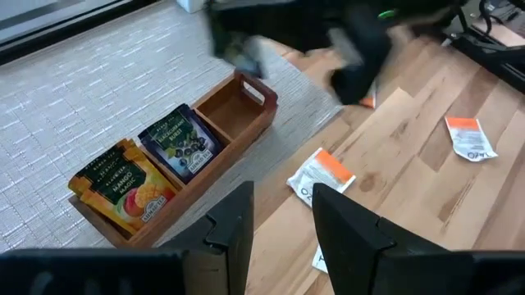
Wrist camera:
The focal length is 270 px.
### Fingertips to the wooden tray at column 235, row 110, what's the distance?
0.293 m

